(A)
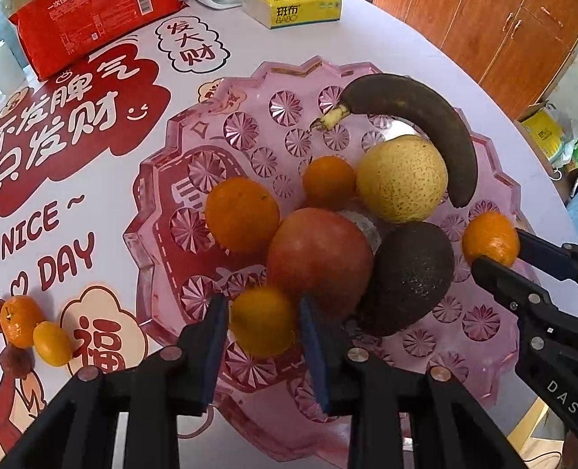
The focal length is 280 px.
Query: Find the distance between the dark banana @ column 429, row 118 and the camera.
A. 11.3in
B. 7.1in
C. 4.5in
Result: B.
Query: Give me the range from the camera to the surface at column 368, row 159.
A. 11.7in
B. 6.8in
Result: B.
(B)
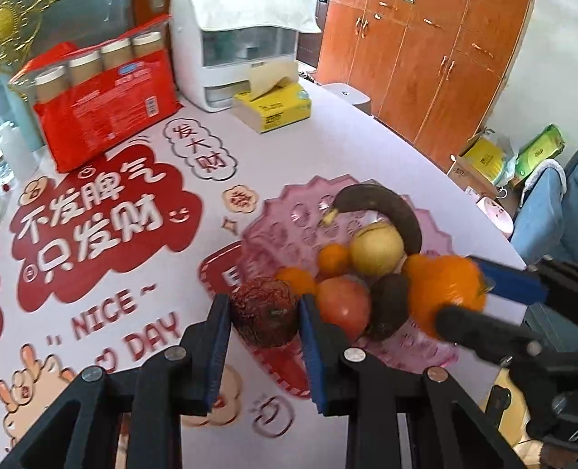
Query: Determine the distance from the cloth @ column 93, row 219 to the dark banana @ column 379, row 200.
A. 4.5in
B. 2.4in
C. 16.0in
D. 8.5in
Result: C.
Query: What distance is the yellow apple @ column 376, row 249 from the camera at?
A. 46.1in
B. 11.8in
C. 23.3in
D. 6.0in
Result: B.
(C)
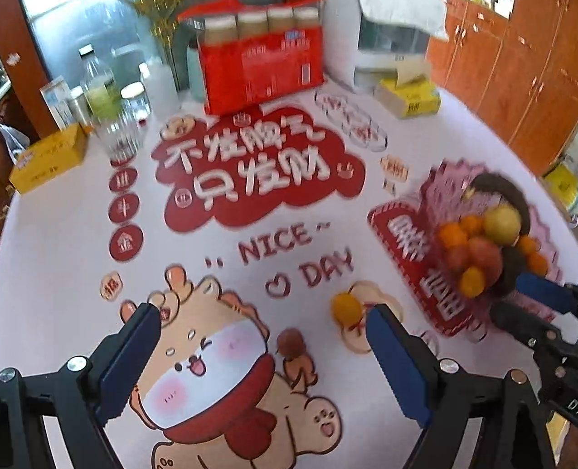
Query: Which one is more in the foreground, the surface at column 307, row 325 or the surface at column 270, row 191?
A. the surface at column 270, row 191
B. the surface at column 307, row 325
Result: B.
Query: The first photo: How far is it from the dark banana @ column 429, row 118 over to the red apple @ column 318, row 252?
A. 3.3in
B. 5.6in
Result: B.
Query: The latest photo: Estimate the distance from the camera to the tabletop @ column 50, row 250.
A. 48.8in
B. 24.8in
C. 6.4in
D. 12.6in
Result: D.
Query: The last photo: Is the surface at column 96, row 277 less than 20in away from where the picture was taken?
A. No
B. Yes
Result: B.
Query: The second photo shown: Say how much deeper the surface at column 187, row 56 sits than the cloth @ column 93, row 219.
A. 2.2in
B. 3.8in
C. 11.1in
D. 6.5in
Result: B.
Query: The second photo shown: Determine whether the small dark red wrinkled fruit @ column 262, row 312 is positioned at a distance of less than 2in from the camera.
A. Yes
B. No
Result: B.
